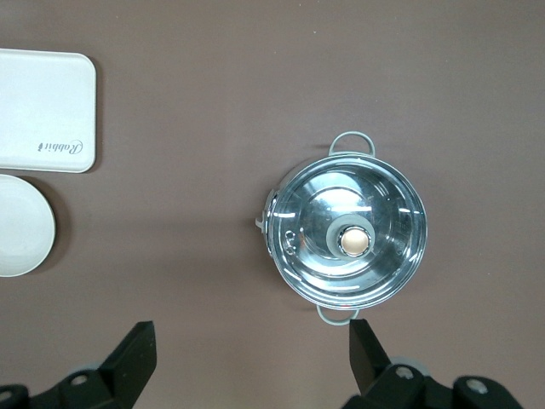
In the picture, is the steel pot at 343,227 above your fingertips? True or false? True.
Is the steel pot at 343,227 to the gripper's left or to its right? Looks like right.
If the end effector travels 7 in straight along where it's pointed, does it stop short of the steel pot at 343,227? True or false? True
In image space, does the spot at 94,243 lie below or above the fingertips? In the picture, the spot at 94,243 is above the fingertips.
